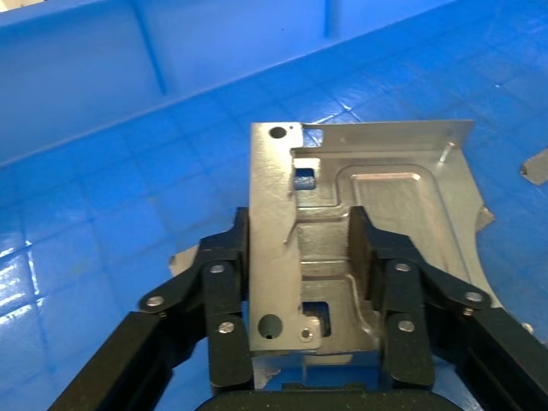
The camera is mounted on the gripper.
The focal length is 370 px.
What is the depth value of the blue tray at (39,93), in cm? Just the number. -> 20.4
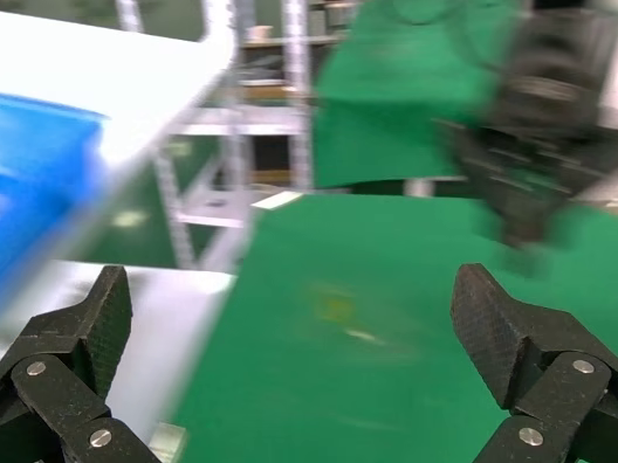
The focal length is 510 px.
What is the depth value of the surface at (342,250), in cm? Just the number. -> 78.8
